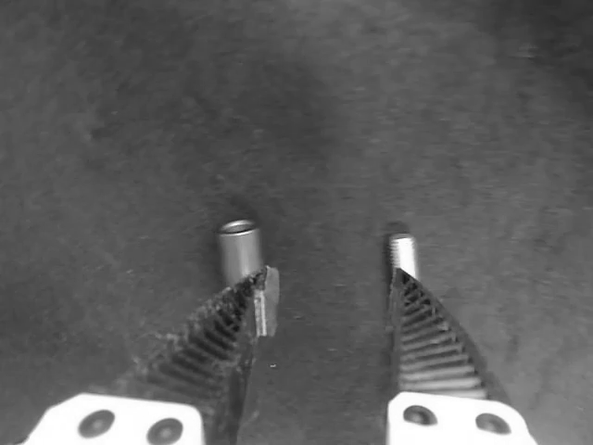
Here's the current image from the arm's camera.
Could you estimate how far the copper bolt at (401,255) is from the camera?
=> 0.174 metres
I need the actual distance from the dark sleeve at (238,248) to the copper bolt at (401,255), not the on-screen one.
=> 0.068 metres
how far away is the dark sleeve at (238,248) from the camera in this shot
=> 0.179 metres
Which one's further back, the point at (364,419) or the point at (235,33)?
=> The point at (364,419)
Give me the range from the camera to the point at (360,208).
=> 0.175 metres
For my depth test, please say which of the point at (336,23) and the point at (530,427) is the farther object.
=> The point at (530,427)
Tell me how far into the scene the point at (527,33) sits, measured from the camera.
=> 0.148 metres
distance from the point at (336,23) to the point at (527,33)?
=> 0.067 metres
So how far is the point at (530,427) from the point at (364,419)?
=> 0.077 metres
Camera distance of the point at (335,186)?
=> 0.173 metres
